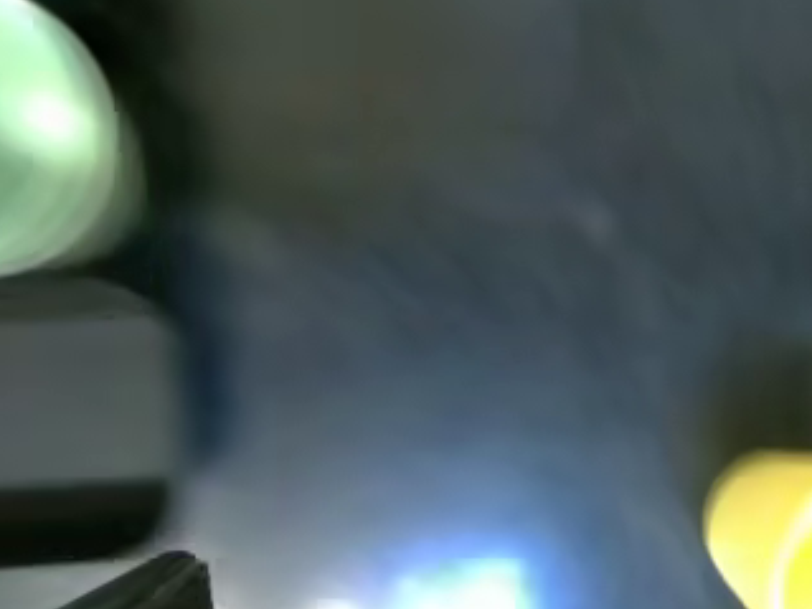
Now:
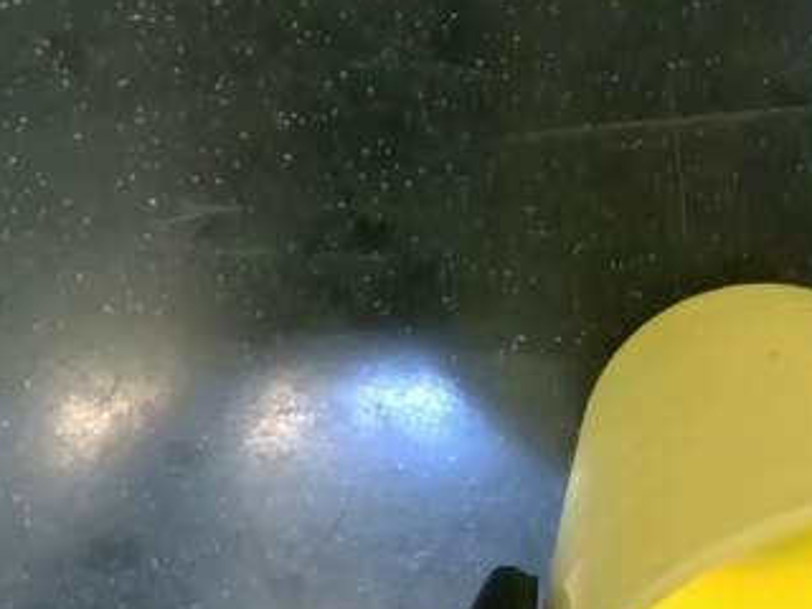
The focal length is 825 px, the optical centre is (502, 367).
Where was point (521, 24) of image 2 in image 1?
[692, 314]
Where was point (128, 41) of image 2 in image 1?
[552, 312]
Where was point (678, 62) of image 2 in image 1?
[751, 331]
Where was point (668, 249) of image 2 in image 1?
[748, 406]
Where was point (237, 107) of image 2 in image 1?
[586, 338]
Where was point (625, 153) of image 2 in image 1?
[731, 365]
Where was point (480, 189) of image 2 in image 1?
[673, 375]
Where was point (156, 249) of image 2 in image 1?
[547, 391]
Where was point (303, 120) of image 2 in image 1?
[609, 344]
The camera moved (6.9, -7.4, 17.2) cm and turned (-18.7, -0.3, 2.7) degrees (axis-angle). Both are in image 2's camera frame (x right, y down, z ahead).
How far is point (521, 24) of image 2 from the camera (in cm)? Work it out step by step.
In image 1: (692, 314)
Lens distortion: small
Without the rotation = (692, 314) rotated by (18.7, 0.3, -2.7) degrees = (703, 17)
Disparity in x = 703 − 521 = 182 px
Pixels from centre = 703 − 502 = 201 px
Depth = (focal length × move right − pixels from centre × move ahead) ÷ disparity = (825 × 6.9 − 201 × 17.2) ÷ 182 = (5692.5 − 3457.2) ÷ 182 = 2235.3 ÷ 182 = 12.3 cm
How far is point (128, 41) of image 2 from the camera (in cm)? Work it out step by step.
In image 1: (552, 312)
Lens distortion: small
Without the rotation = (552, 312) rotated by (18.7, 0.3, -2.7) degrees = (551, 22)
Disparity in x = 551 − 128 = 423 px
Pixels from centre = 551 − 502 = 49 px
Depth = (focal length × move right − pixels from centre × move ahead) ÷ disparity = (825 × 6.9 − 49 × 17.2) ÷ 423 = (5692.5 − 842.8) ÷ 423 = 4849.7 ÷ 423 = 11.5 cm
